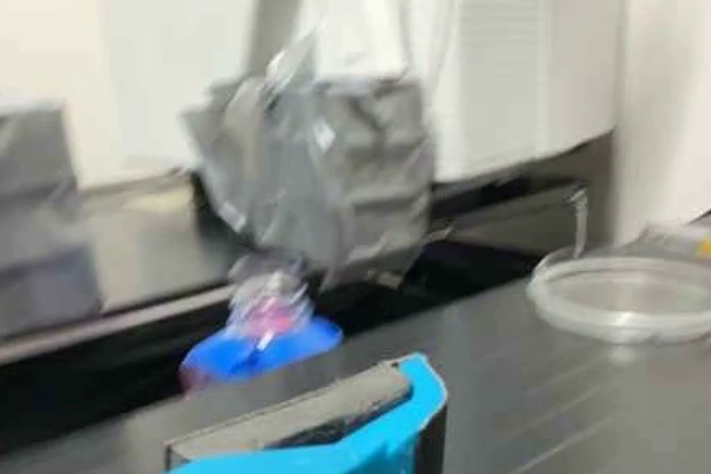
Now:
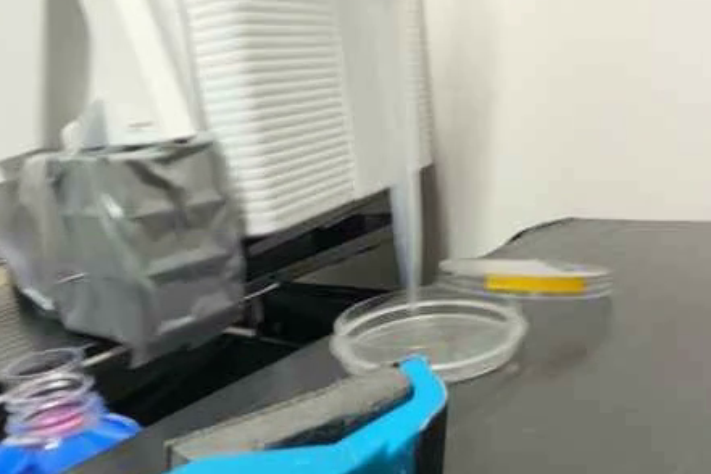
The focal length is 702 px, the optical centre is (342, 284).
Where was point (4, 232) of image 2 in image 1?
[208, 152]
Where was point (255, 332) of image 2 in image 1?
[401, 283]
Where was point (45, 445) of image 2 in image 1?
[263, 340]
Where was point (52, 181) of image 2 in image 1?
[264, 107]
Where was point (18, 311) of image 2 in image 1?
[201, 229]
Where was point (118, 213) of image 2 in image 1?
[325, 142]
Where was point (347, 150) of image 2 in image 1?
[539, 105]
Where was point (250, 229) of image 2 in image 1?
[438, 174]
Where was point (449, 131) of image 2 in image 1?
[636, 98]
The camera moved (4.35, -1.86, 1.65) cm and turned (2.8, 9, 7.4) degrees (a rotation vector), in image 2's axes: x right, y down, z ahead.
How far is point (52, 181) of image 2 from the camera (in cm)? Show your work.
In image 1: (264, 107)
Lens distortion: small
With the camera's turn undone = (264, 107) rotated by (-2.8, -9, -7.4) degrees = (130, 157)
Disparity in x = 130 − 52 = 78 px
Pixels from centre = 130 − 342 = -212 px
Depth = (focal length × move right − pixels from centre × move ahead) / disparity = (702 × 4.35 − (-212) × 1.65) / 78 = (3053.7 − (-349.8)) / 78 = 3403.5 / 78 = 43.6 cm
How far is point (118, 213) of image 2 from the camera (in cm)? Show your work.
In image 1: (325, 142)
Lens distortion: small
With the camera's turn undone = (325, 142) rotated by (-2.8, -9, -7.4) degrees = (198, 186)
Disparity in x = 198 − 118 = 80 px
Pixels from centre = 198 − 342 = -144 px
Depth = (focal length × move right − pixels from centre × move ahead) / disparity = (702 × 4.35 − (-144) × 1.65) / 80 = (3053.7 − (-237.6)) / 80 = 3291.3 / 80 = 41.1 cm
